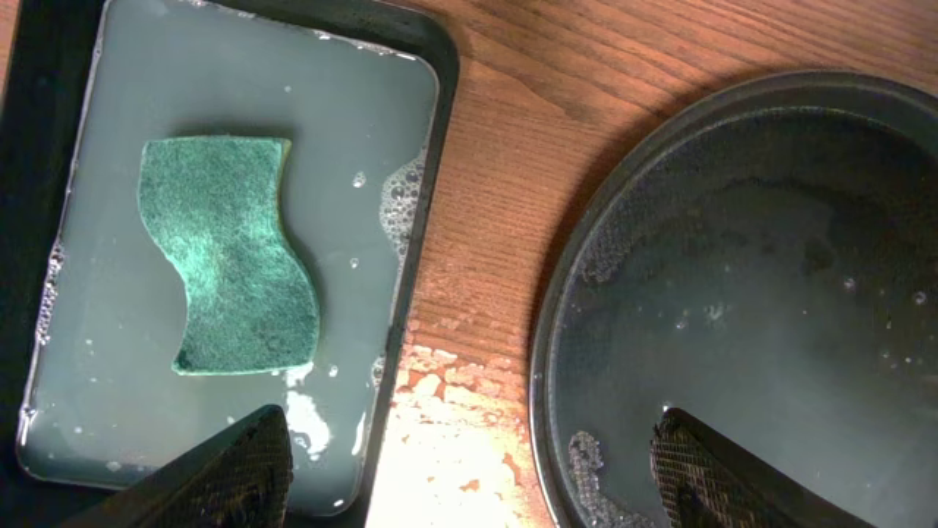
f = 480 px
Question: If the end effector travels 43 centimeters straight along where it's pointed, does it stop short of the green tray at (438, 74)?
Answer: no

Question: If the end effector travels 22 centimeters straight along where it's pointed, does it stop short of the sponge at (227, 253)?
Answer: no

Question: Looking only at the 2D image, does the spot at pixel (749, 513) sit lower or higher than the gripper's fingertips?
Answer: The spot at pixel (749, 513) is lower in the 2D image.

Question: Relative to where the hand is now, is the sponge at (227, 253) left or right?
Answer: Left, no doubt.

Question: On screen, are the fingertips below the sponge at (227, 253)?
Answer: Yes.

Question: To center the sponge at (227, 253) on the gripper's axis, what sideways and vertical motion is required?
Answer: You'd move 11.4 centimeters to the left and 2.0 centimeters down.

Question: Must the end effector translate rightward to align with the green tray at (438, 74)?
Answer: no

